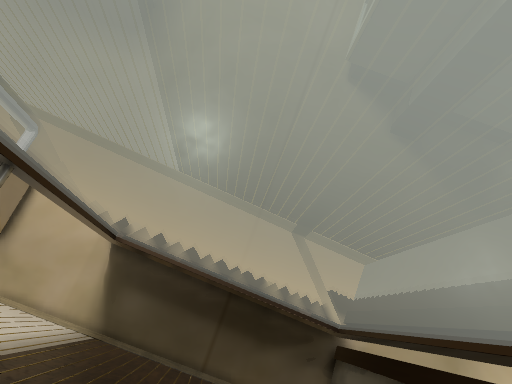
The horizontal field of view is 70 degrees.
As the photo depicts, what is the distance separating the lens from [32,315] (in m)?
1.253

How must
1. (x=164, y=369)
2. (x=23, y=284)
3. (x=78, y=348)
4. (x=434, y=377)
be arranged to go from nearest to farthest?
(x=434, y=377) < (x=78, y=348) < (x=164, y=369) < (x=23, y=284)

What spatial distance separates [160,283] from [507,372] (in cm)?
147.3

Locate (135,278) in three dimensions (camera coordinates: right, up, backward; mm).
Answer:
(-485, -348, -1458)

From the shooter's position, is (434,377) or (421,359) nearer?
(434,377)

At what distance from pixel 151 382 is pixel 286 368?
638mm

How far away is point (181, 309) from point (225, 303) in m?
0.175

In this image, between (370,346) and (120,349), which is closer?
(120,349)

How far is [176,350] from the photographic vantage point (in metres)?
1.389

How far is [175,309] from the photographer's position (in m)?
1.436

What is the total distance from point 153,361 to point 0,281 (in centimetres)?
69.7

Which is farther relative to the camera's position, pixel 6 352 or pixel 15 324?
pixel 15 324

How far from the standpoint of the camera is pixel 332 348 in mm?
1452

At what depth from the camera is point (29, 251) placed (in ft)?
4.750

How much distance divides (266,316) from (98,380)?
78.5 centimetres

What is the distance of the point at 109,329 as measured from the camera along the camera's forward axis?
4.554ft

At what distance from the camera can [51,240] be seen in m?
1.471

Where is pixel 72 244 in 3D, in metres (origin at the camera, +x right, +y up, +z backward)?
(-0.747, -0.214, -1.474)

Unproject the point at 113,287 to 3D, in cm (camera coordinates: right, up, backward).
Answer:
(-56.6, -37.9, -143.8)

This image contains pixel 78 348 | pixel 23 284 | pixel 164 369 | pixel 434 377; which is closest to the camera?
pixel 434 377

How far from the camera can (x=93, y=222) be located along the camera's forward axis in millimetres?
1077

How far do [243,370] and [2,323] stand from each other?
32.62 inches

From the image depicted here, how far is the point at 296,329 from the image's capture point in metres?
1.461
